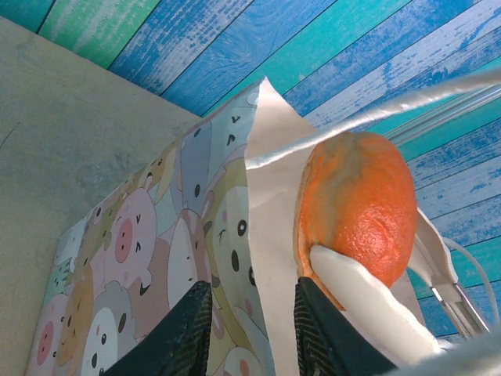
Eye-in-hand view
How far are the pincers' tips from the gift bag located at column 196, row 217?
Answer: about 5 cm
